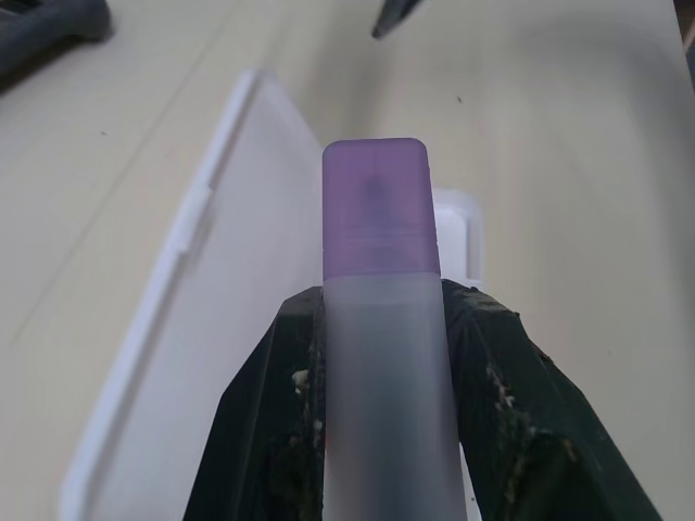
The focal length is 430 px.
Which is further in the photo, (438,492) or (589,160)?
(589,160)

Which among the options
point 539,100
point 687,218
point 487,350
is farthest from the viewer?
point 539,100

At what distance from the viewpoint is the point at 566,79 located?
32.1 cm

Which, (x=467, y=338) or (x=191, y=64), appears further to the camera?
(x=191, y=64)

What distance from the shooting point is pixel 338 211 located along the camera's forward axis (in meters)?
0.096

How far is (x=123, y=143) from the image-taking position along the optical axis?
0.306m

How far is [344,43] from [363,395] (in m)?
0.341

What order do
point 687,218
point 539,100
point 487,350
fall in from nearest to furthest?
point 487,350 → point 687,218 → point 539,100

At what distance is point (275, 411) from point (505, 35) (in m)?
0.383

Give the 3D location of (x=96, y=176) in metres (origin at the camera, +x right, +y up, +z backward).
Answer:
(-0.170, 0.060, -0.291)

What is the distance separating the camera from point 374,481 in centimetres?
7.8

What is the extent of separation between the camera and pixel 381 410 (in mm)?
80

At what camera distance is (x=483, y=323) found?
76 millimetres

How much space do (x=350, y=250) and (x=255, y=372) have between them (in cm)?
3.5

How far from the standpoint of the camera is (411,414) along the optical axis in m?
0.080

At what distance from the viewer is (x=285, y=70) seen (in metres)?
0.338

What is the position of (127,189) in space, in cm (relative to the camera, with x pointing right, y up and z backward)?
(-14.5, 5.0, -28.2)

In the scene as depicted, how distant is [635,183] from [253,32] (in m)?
0.320

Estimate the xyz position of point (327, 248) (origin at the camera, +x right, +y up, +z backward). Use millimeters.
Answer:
(-4, 4, -95)

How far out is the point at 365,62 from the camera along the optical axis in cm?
33.8

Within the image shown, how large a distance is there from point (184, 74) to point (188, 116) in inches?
2.12

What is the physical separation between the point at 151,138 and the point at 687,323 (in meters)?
0.353
